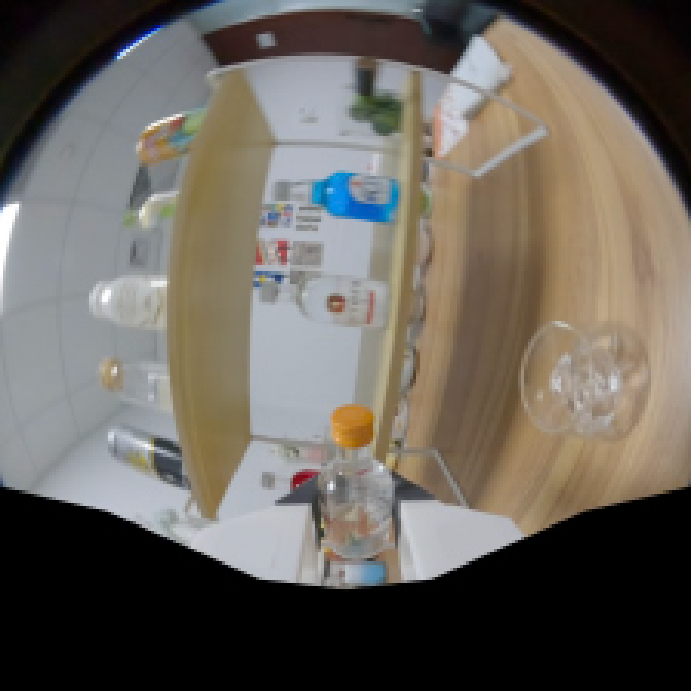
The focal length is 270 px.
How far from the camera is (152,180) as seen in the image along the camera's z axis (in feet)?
4.67

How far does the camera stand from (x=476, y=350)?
34.8 centimetres

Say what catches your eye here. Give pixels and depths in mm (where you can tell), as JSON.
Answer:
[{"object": "wooden counter", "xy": [510, 279], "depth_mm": 270}, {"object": "small clear bottle", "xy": [356, 507]}, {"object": "clear stemmed glass", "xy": [584, 377]}, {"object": "red-labelled bottle", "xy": [343, 300], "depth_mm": 190}, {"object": "orange cap", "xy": [353, 424]}, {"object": "blue-labelled bottle", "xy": [359, 195], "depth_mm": 177}]

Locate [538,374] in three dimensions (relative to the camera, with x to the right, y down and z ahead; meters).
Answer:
(0.126, 0.018, 0.143)

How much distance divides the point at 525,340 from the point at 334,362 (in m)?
1.88

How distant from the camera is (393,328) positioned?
0.602ft

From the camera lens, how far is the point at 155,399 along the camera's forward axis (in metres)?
0.21

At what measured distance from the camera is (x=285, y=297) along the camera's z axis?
0.671ft

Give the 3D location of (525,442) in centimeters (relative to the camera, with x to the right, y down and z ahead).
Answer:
(18.0, 9.5, 21.3)

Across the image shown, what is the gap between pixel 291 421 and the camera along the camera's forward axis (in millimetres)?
1983

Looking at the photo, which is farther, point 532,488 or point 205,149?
point 532,488

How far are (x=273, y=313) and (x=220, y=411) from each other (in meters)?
1.81

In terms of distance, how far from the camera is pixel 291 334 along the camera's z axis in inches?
80.53

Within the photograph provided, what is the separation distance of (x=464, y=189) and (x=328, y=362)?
5.873ft

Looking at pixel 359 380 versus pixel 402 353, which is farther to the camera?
pixel 359 380

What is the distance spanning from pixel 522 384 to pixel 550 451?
0.10 metres

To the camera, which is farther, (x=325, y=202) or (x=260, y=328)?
(x=260, y=328)

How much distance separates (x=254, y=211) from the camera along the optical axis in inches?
11.95
